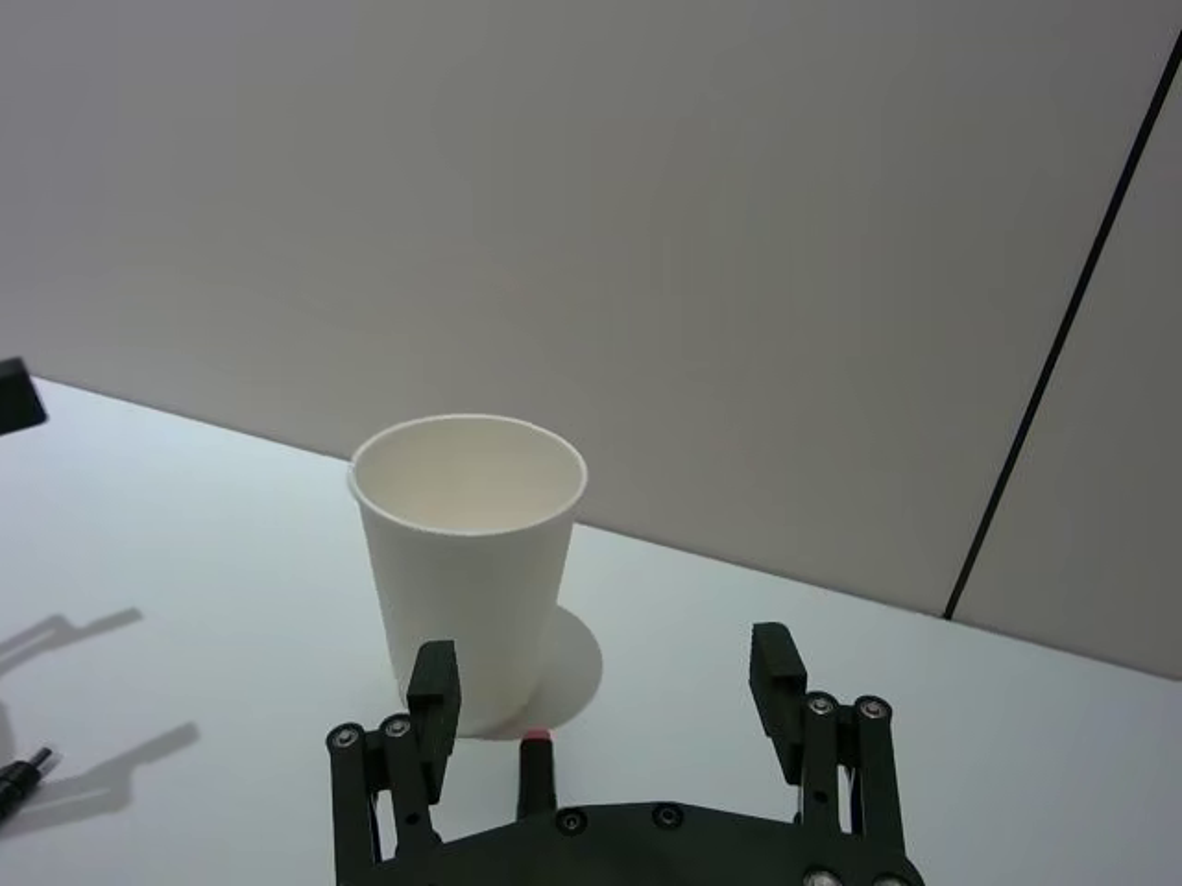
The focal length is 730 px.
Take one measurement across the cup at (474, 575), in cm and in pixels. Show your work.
Real size ≈ 13.3 cm
Edge pixels: (462, 413), (487, 739)
Size in pixels = √((487 − 462)² + (739 − 413)²) = 327 px
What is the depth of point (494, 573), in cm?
24.2
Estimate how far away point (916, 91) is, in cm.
27.6
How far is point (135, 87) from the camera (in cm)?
41.0
